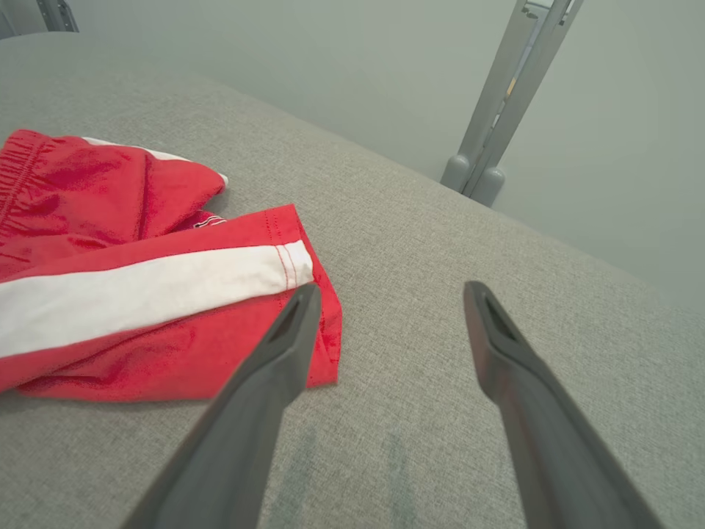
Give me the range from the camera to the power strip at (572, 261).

Not in this picture

